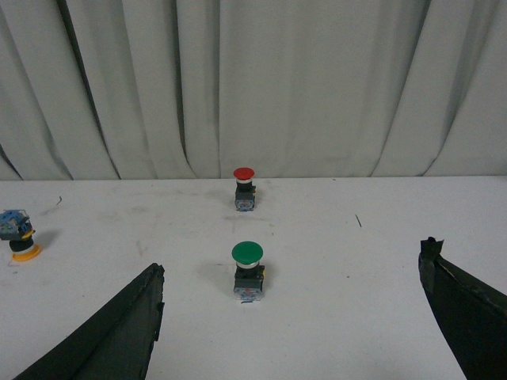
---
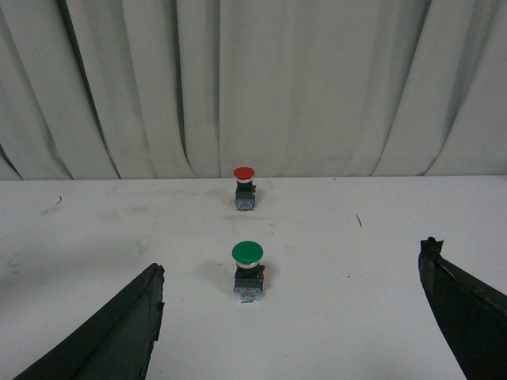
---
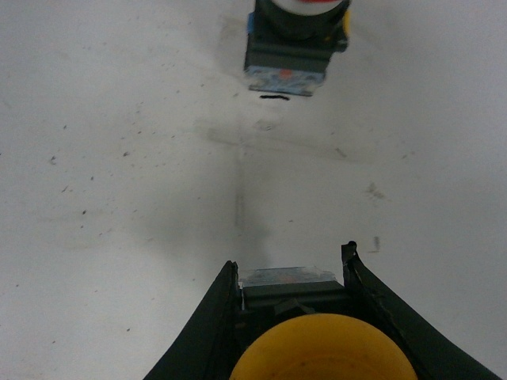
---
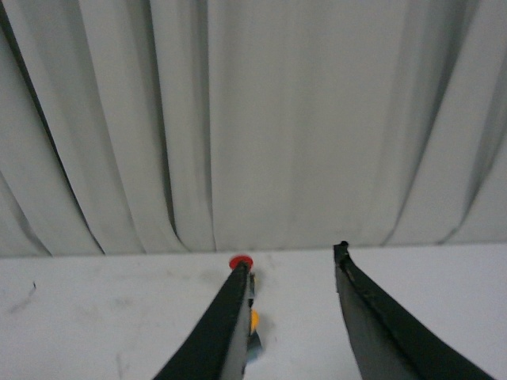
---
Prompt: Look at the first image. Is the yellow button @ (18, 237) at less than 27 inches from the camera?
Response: yes

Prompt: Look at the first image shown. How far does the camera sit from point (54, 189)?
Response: I'd say 26.5 inches.

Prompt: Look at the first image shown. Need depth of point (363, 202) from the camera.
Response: Roughly 24.3 inches.

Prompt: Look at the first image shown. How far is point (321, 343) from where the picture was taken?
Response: Its depth is about 14.2 inches.

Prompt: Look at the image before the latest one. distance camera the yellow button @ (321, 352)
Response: It's 2.4 inches away.

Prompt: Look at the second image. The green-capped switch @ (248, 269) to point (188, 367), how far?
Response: It's about 4.8 inches.

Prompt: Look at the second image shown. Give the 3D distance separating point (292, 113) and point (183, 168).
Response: Estimated: 10.3 inches.

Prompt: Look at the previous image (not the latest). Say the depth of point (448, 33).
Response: About 6.5 inches.

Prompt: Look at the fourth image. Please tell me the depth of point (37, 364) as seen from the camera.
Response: About 17.0 inches.

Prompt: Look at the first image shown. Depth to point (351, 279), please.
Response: Roughly 17.5 inches.

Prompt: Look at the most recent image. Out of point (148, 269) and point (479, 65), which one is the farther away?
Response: That would be point (148, 269).

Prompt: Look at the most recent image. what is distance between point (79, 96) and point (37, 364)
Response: approx 14.9 inches

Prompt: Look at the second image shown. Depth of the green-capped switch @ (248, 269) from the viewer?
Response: About 15.0 inches from the camera.

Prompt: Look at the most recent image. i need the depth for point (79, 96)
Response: It's 17.5 inches away.

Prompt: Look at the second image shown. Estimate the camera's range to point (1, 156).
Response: 27.1 inches from the camera.

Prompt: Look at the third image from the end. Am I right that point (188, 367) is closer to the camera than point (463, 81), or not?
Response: yes

